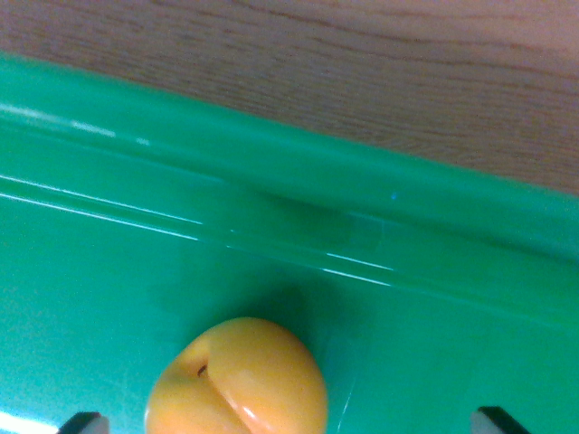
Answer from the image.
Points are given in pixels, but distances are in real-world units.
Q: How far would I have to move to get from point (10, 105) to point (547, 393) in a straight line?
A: Around 8.9 inches
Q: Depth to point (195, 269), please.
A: Around 8.8 inches
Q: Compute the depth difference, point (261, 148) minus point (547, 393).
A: Around -5.3 inches
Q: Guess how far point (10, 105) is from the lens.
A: Around 3.7 inches
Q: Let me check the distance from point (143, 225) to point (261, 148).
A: Around 5.3 inches
